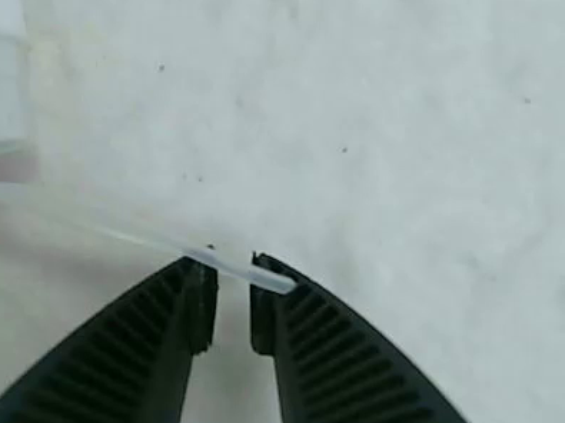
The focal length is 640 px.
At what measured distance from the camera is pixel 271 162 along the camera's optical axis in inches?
6.84

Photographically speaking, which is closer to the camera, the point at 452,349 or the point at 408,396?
the point at 408,396

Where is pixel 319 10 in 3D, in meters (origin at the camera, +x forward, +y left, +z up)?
(0.176, -0.010, 0.056)

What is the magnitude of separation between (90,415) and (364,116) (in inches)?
4.36

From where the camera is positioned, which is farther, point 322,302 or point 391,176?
point 391,176

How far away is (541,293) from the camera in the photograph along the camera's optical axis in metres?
0.171

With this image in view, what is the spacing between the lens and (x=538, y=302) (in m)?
0.171

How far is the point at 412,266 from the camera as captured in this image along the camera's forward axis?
0.563ft

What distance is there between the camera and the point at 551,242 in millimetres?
172

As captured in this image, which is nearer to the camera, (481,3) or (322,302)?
(322,302)

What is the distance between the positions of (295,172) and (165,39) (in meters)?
0.052

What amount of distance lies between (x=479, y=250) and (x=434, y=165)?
2.5 cm

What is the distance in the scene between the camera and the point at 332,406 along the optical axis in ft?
0.313

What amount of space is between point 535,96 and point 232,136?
0.268 ft

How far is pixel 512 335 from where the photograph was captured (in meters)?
0.170

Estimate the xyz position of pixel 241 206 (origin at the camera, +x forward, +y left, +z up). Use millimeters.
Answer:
(172, 11, 1)

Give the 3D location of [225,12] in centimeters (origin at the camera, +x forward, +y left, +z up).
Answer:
(17.7, 1.6, 5.5)

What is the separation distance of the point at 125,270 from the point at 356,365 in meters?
0.088

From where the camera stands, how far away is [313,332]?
11.4cm

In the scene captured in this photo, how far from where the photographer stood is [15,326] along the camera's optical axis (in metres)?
0.173
